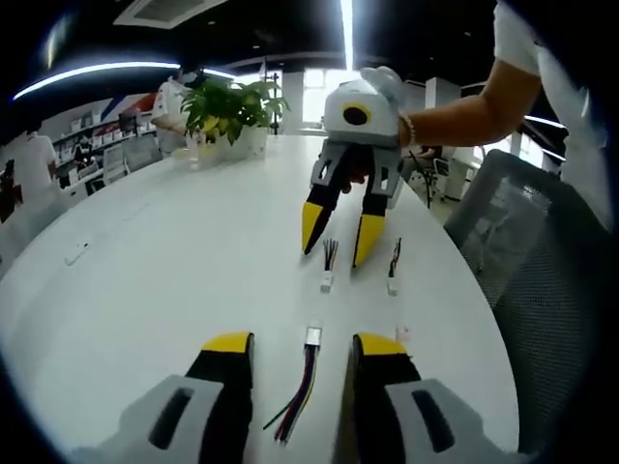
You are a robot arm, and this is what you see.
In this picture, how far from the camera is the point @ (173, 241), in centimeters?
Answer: 22.6cm
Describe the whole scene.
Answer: A white table in an office holds a few short bundles of coloured wires with white connectors. Yellow-tipped gripper jaws are at the bottom edge, and a person's arm reaches in with another yellow-tipped gripper. Green leafy plants, shelves and bright ceiling lights are in the background.
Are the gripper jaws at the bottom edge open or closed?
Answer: They are open, with a gap between them.
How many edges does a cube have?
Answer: A cube has twelve edges.
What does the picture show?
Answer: It shows yellow-tipped grippers over a white table with small wired connectors in an office.
